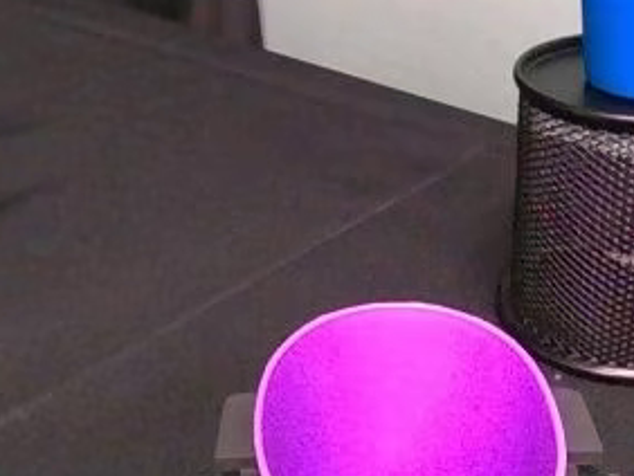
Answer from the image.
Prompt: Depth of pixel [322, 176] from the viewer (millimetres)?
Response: It's 459mm away.

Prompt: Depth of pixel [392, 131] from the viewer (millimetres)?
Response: It's 505mm away.

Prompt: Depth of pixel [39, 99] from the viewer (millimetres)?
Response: It's 576mm away.

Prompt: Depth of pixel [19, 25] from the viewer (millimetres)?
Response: It's 731mm away.

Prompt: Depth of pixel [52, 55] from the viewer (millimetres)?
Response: It's 655mm away.

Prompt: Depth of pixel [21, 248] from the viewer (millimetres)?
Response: It's 408mm away.

